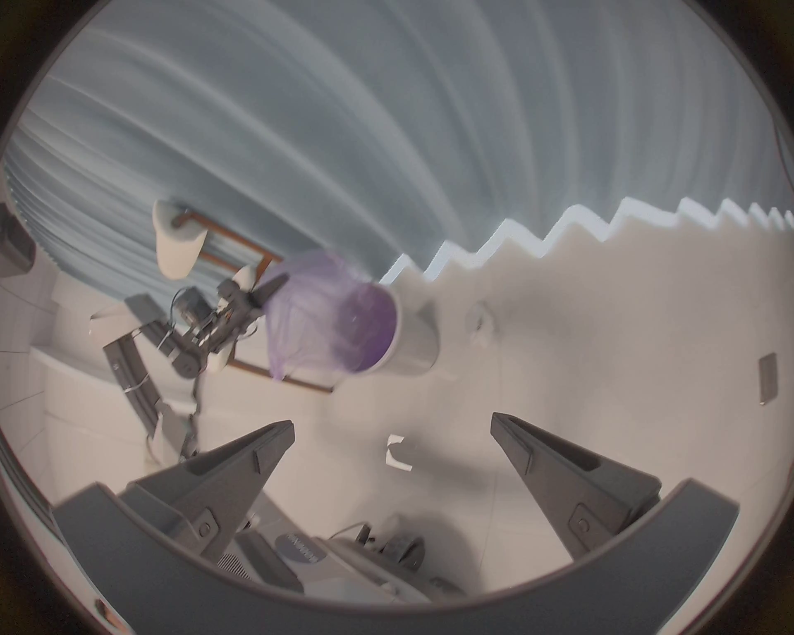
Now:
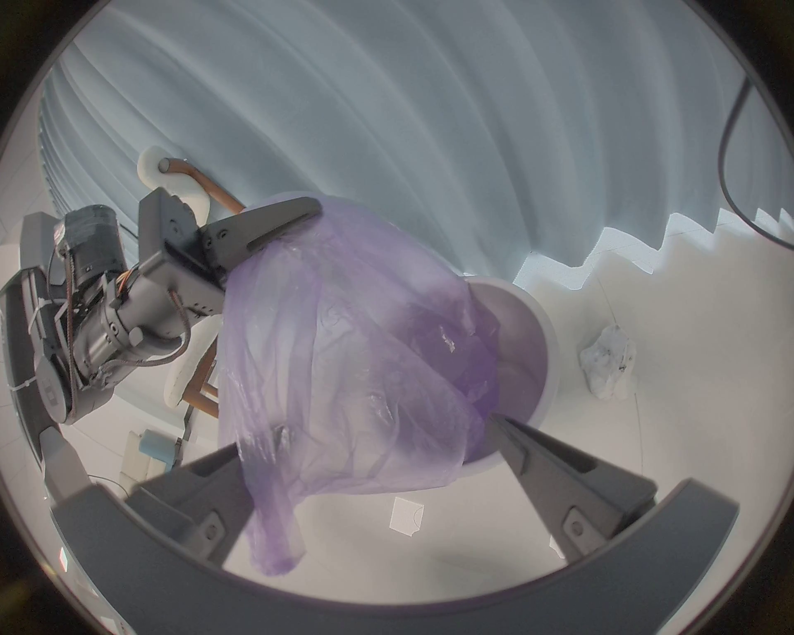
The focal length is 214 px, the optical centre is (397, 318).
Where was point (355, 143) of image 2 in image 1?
[304, 190]
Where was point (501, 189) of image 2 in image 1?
[406, 210]
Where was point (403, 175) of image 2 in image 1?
[341, 205]
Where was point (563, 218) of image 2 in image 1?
[449, 227]
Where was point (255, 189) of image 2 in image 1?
[241, 220]
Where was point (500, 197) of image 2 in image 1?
[405, 216]
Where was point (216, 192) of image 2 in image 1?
[213, 227]
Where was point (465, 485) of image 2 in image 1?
[396, 396]
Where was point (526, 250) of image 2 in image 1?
[441, 240]
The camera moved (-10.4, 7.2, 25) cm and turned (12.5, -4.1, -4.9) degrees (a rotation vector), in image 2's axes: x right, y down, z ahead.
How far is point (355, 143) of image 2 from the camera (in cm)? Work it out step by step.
Match in image 1: (304, 190)
Lens distortion: too large to triangulate
Estimated depth: about 31.1 cm
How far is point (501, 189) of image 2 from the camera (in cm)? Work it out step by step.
Match in image 1: (406, 210)
Lens distortion: too large to triangulate
Estimated depth: about 32.5 cm
